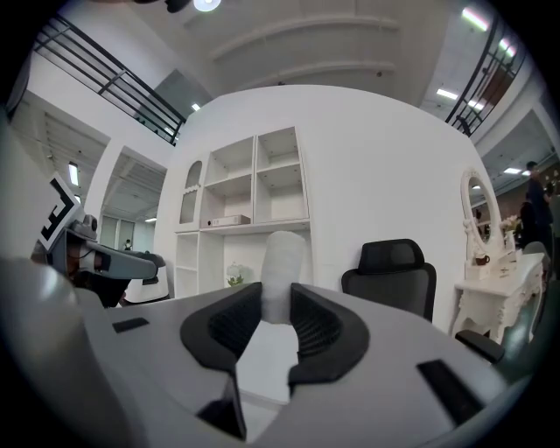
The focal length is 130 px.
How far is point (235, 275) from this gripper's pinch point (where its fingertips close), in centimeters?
72.9

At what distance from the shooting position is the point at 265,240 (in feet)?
3.02

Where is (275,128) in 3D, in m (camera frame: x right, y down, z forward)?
(-0.042, -0.875, 1.102)

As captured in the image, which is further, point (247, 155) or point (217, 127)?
point (217, 127)

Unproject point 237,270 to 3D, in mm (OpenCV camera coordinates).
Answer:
(-254, 302, 750)

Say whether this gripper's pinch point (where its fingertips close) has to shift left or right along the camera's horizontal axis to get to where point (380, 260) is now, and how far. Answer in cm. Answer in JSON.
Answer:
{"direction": "right", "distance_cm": 53.7}

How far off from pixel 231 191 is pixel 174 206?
3.161ft

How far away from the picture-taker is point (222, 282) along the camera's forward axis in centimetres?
94.2

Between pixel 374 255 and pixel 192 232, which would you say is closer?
pixel 374 255

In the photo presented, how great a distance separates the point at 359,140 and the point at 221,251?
1.39m

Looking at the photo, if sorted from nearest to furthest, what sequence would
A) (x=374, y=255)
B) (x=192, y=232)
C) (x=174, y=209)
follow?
(x=374, y=255) < (x=192, y=232) < (x=174, y=209)

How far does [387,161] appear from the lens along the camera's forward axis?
0.76 meters

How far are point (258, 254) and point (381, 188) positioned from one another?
952mm

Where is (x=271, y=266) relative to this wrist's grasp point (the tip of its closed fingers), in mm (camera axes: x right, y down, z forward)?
(0, -12, 7)

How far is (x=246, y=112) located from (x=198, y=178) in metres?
1.09

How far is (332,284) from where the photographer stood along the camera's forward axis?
2.363ft

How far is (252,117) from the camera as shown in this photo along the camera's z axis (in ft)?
4.09

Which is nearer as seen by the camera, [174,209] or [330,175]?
[330,175]

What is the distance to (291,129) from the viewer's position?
0.79m

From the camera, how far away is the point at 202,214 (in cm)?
83.7

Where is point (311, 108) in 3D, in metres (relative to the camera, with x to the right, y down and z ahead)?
(0.308, -1.108, 1.052)

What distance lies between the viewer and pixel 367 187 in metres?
0.77

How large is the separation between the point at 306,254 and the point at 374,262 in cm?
39.7

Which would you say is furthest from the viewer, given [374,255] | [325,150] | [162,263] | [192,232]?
[162,263]

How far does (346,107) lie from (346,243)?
4.139 feet

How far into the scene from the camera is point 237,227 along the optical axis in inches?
28.69

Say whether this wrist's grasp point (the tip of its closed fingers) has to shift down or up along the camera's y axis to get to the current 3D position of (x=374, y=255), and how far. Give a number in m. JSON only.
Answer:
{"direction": "down", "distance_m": 0.130}
